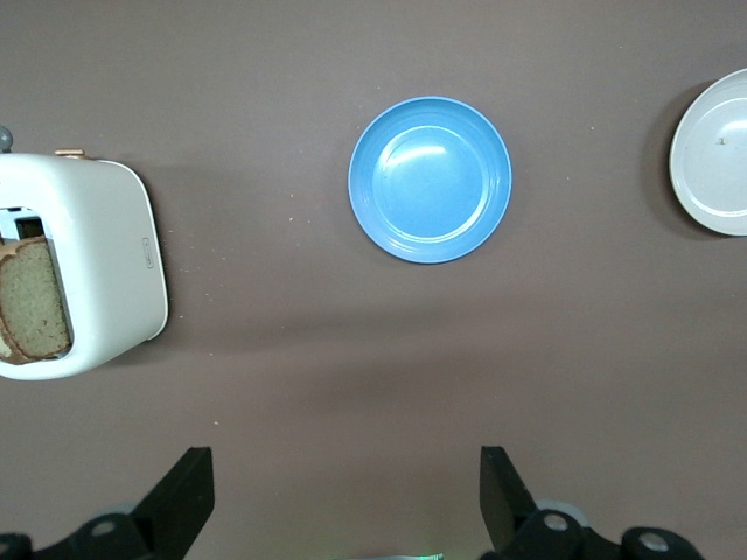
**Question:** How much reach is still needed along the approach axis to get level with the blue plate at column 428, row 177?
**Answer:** 414 millimeters

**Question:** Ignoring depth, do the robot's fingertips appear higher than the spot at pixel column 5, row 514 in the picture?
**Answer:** yes

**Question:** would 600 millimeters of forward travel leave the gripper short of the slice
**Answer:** no

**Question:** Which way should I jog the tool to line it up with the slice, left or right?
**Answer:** left

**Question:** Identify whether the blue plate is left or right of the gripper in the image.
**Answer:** right

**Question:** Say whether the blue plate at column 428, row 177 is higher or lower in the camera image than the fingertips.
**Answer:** higher

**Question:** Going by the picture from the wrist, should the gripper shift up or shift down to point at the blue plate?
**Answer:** up

